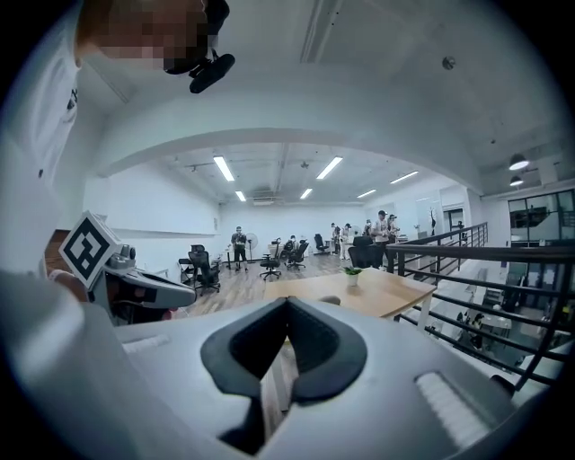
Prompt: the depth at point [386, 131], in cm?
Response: 124.8 centimetres

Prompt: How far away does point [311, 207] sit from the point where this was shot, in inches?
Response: 242.2 inches

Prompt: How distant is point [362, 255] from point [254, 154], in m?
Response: 3.501 metres

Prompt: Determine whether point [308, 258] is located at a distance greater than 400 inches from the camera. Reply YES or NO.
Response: NO

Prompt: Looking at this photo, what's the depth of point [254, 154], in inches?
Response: 132.3 inches

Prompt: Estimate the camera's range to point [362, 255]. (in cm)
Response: 214.5 centimetres

